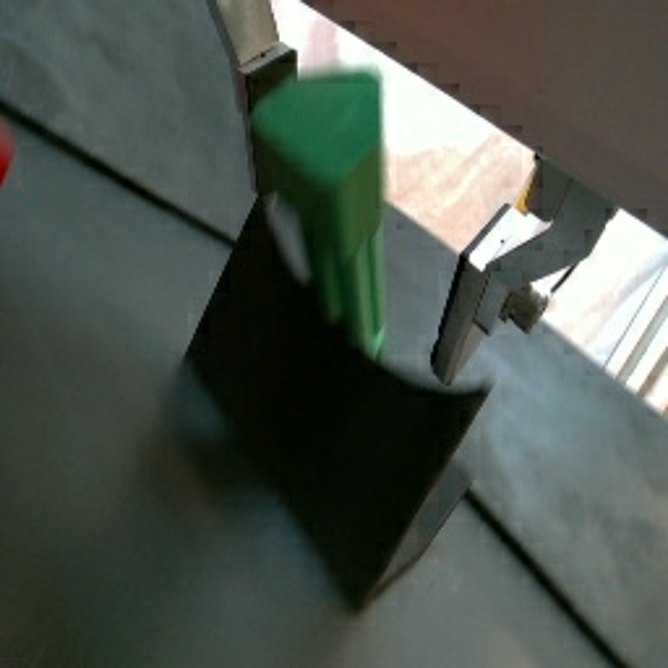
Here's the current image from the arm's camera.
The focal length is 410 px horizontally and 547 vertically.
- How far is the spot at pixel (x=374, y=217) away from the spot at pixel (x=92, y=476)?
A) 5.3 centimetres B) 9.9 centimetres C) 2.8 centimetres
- B) 9.9 centimetres
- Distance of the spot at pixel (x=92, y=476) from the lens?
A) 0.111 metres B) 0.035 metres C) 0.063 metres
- A) 0.111 metres
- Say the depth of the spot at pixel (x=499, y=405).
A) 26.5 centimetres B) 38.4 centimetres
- B) 38.4 centimetres
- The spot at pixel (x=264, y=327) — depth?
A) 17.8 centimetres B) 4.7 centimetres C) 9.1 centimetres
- A) 17.8 centimetres
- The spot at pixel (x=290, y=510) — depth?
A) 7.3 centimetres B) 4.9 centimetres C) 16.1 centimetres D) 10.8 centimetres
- C) 16.1 centimetres
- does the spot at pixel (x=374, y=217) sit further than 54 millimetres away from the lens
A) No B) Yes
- B) Yes
